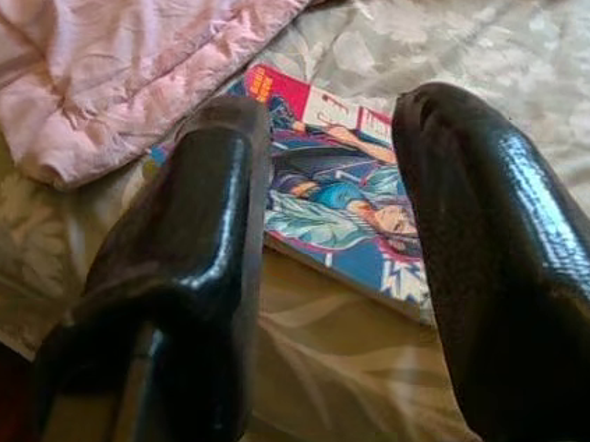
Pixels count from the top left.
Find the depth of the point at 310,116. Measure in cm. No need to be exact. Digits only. 42
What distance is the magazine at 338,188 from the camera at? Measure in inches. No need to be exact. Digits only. 15
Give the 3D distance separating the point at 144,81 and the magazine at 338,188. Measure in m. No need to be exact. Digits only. 0.18
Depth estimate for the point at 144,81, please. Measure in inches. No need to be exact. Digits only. 17
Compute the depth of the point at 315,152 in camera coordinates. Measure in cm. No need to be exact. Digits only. 40
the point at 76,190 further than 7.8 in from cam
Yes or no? Yes
